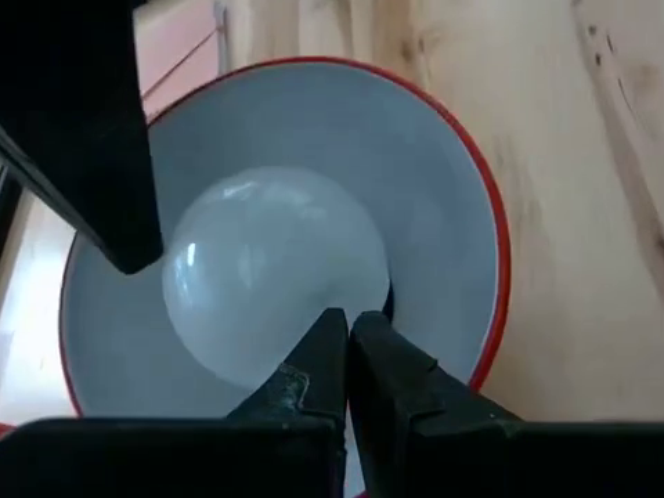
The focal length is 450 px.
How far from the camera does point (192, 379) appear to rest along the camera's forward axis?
0.461ft

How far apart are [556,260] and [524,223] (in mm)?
24

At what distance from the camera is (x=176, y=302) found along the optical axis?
0.15 metres

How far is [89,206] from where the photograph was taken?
0.10 m

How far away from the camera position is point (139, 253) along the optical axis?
0.12 m

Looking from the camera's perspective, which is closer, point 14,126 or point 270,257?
point 14,126

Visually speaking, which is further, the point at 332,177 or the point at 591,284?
the point at 591,284

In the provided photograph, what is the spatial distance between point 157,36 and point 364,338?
447mm

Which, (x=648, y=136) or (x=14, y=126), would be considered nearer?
(x=14, y=126)

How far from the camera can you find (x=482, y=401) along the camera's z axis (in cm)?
6.4

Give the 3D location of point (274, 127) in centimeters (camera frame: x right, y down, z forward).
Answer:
(-2.0, -4.1, 15.3)

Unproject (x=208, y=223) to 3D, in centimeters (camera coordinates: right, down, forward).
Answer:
(-4.3, -0.9, 15.2)

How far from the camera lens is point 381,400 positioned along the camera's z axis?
0.07 meters

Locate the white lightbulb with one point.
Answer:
[270,277]

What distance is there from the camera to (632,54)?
0.23 meters

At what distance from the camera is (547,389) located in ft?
0.63

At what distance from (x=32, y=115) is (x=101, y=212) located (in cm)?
2.6

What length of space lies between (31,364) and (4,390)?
30 millimetres
